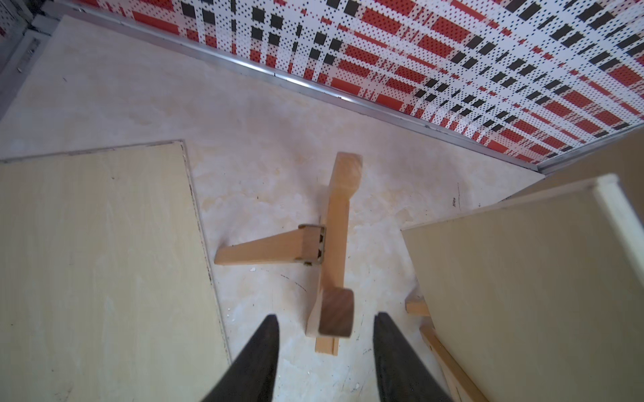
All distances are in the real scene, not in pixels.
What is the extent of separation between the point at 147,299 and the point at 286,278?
171 millimetres

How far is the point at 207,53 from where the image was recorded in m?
0.42

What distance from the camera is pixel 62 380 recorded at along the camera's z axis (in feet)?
0.76

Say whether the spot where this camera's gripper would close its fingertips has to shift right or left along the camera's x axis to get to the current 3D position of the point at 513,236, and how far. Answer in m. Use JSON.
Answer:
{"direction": "right", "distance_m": 0.116}

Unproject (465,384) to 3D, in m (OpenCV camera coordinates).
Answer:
(0.166, 0.206, 0.267)

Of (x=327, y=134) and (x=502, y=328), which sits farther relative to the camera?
(x=327, y=134)

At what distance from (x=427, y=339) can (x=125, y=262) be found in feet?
1.45

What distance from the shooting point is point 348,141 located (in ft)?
1.48

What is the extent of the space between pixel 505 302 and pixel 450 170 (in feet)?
1.38

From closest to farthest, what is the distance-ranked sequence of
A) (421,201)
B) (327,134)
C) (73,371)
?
(73,371)
(327,134)
(421,201)

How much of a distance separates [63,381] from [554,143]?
1.02 m

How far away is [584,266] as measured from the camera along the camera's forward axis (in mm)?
103

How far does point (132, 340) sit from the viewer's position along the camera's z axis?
259 millimetres

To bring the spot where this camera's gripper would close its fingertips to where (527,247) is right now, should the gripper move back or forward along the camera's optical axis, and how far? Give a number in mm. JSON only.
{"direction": "forward", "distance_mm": 37}

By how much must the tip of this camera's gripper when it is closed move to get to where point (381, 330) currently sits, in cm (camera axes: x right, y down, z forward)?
(2.1, -0.5, -1.1)

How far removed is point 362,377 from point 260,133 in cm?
39.4

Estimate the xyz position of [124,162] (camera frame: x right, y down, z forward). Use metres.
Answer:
(-0.271, -0.046, 0.306)

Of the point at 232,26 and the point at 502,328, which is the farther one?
the point at 232,26

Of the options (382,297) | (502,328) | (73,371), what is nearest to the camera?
(502,328)

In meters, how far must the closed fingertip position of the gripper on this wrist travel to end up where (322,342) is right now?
0.23

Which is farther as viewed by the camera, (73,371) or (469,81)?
(469,81)

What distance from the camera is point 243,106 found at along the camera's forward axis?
39.2 centimetres

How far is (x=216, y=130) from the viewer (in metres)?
0.36

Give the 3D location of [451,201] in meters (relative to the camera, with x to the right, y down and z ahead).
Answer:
(0.282, 0.005, 0.505)

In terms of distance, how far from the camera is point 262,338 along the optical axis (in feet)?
0.26

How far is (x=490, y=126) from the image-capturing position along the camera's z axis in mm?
592

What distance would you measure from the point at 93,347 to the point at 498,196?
0.77 metres
